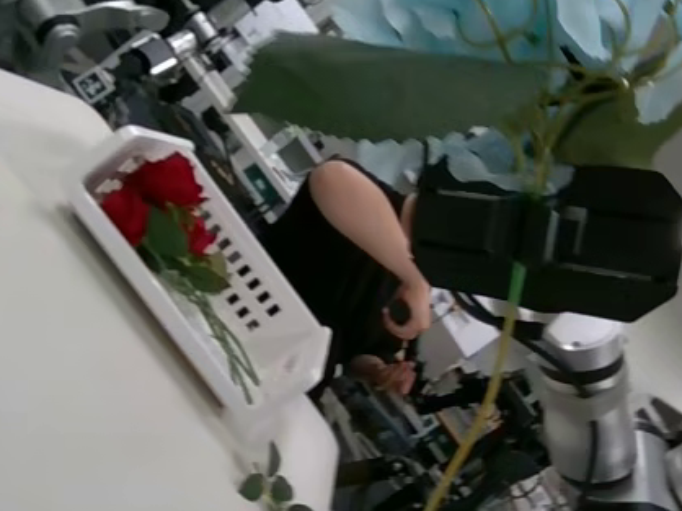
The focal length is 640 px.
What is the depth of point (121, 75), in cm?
202.3
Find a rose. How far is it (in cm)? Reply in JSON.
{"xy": [126, 208], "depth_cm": 73.6}
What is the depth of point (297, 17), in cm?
295.2
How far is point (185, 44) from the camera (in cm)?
218.0
